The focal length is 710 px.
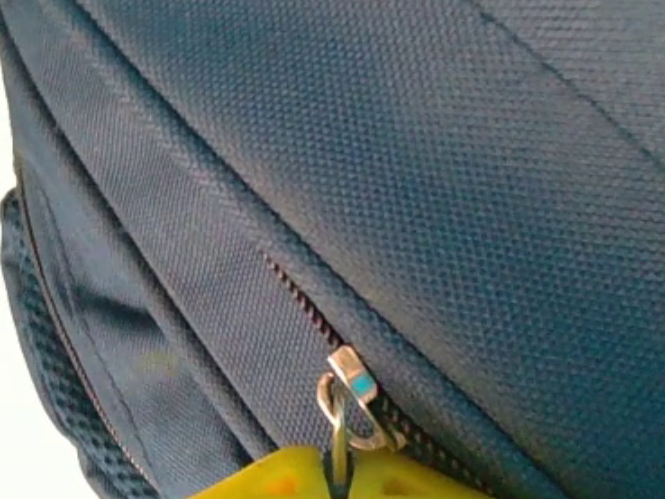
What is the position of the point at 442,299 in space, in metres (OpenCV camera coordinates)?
(0.012, 0.006, 0.080)

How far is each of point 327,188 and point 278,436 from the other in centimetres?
4.2

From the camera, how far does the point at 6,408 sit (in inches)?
9.95

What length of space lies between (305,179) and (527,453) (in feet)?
0.134

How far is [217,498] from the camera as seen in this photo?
7.7 cm

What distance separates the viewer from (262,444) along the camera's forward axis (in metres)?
0.110

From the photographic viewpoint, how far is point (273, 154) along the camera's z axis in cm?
8.8

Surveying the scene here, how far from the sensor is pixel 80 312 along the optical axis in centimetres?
15.2

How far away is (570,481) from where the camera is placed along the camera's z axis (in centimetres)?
7.8

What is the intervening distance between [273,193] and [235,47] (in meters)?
0.020

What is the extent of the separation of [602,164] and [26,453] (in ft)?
0.780

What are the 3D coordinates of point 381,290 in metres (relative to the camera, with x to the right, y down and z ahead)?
(0.006, 0.005, 0.083)

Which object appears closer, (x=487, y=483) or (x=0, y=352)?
(x=487, y=483)

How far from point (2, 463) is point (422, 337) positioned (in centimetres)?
22.5

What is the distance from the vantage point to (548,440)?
0.078 m

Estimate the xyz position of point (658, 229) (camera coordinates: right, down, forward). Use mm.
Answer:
(33, -2, 72)

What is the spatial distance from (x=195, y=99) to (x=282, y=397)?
44 mm

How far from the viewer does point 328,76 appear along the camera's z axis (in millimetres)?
85

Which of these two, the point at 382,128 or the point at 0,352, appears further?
the point at 0,352

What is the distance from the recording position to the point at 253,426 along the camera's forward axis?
111 millimetres
